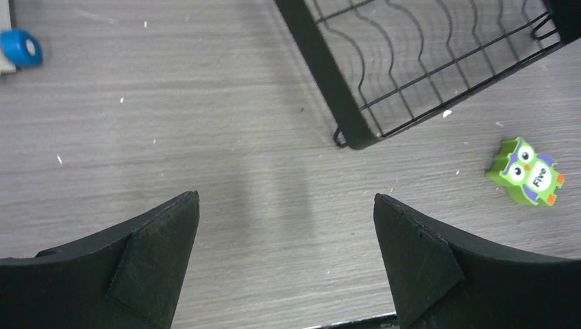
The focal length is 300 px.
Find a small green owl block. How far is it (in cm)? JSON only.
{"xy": [523, 171], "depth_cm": 29.8}
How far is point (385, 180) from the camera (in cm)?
29.1
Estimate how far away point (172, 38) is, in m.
0.268
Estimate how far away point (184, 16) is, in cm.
27.2
